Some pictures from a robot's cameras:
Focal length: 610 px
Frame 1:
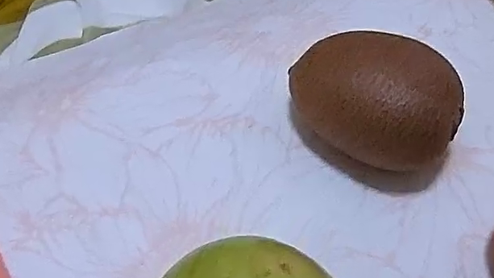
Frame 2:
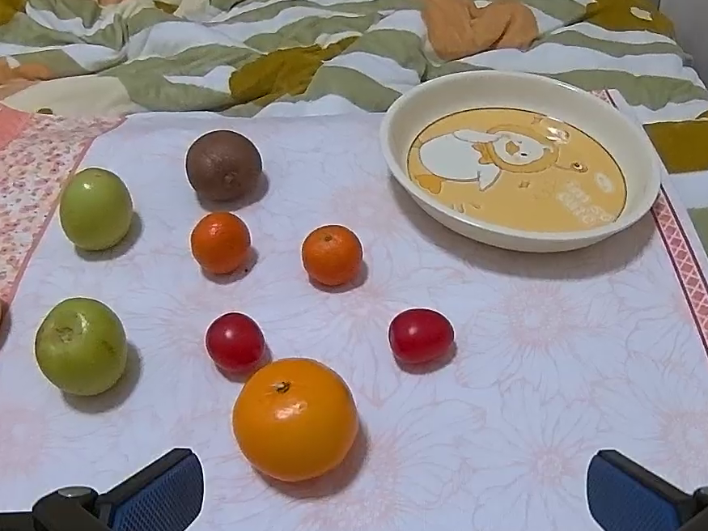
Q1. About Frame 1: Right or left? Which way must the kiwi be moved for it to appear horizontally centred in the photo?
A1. Left.

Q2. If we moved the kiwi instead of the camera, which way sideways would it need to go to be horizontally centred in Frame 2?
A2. Right.

